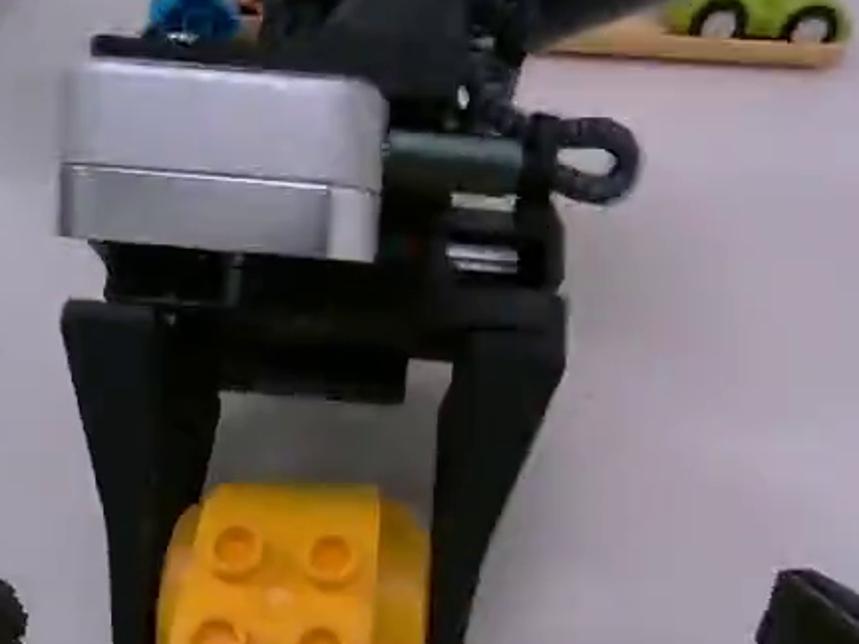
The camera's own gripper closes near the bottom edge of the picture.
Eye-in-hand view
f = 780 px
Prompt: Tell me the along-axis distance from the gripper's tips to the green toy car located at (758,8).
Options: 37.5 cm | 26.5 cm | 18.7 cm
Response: 37.5 cm

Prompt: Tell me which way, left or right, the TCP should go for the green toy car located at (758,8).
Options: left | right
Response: right

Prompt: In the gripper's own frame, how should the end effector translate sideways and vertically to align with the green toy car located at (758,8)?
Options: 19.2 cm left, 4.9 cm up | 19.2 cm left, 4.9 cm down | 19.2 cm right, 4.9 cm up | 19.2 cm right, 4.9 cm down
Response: 19.2 cm right, 4.9 cm up

